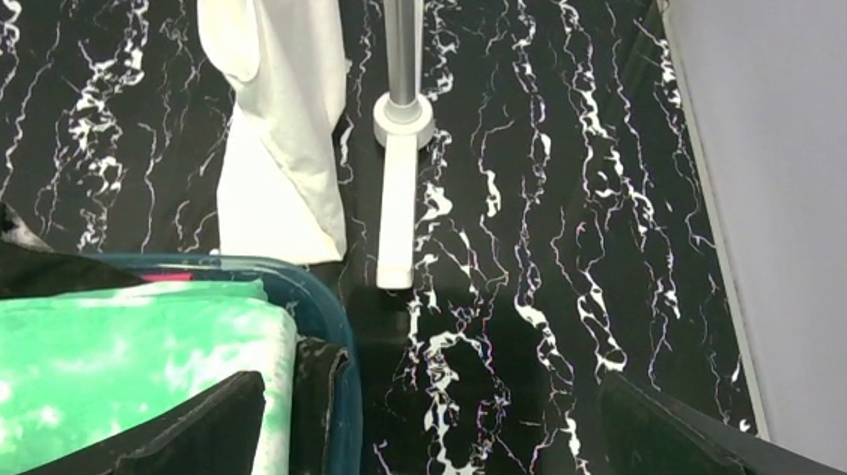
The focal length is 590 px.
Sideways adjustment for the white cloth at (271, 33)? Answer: left by 9.4 centimeters
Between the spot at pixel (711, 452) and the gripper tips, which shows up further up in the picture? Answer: the gripper tips
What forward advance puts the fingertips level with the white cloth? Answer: 26.5 centimeters
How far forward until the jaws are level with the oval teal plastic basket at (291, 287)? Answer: 20.4 centimeters
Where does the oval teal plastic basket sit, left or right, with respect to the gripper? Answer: left
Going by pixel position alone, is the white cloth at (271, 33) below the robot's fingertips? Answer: no
